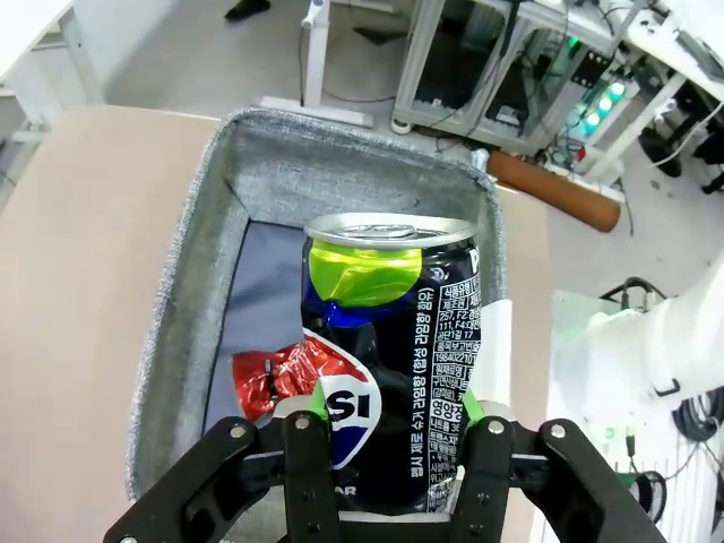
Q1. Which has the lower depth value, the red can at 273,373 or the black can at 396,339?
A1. the black can

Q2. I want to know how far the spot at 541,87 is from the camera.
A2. ~53.7 inches

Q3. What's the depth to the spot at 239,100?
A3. ~59.7 inches

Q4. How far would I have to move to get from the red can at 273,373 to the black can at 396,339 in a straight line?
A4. ~7.3 inches

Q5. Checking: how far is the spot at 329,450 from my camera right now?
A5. ~4.1 inches

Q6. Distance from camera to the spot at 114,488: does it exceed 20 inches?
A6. no

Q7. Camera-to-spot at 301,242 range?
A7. ~14.1 inches

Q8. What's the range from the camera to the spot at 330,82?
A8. ~62.2 inches

